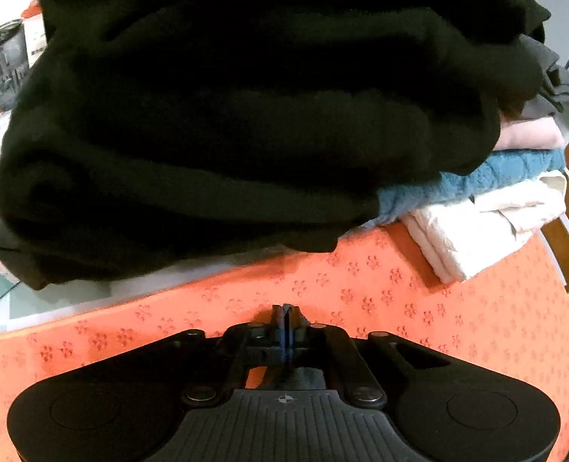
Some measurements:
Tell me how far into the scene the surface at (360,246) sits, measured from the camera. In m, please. 0.222 m
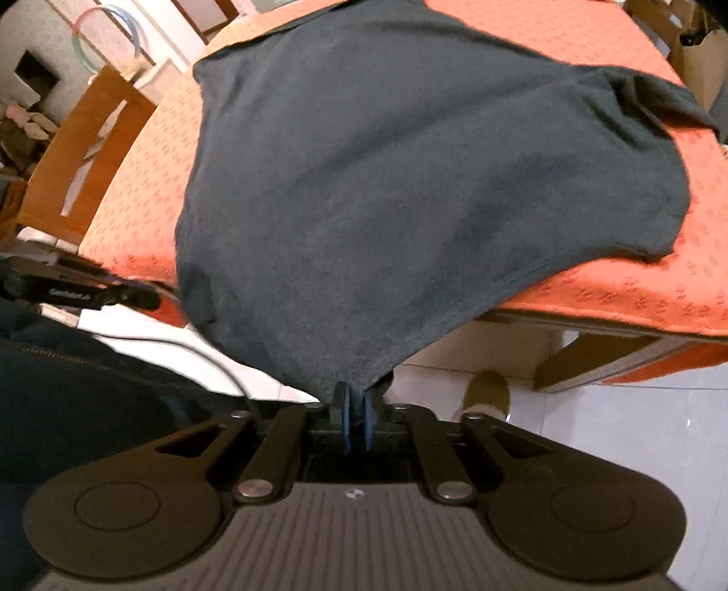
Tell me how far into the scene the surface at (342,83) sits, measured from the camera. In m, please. 0.304 m
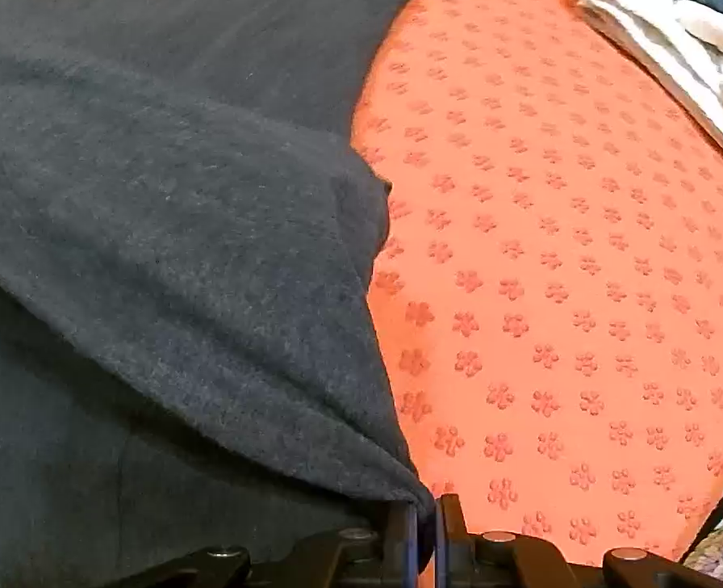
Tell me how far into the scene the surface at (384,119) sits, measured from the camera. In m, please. 0.300 m
